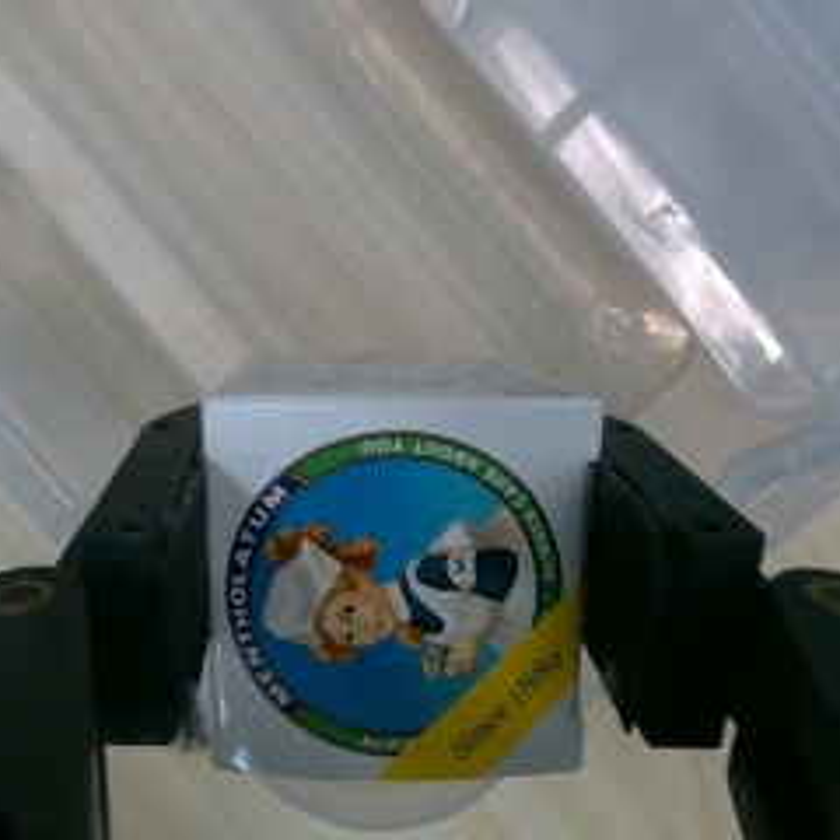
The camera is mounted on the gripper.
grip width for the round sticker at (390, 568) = 1.4 inches
